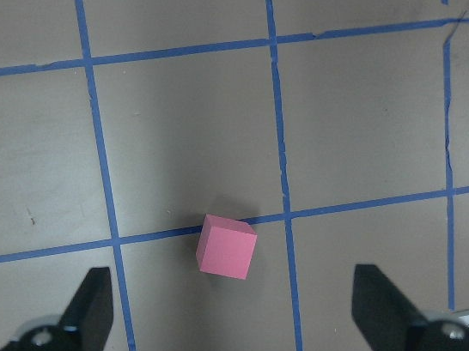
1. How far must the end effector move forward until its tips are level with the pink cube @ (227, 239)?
That'd be 314 millimeters.
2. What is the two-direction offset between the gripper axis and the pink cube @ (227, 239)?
It's 12 millimeters right and 105 millimeters down.
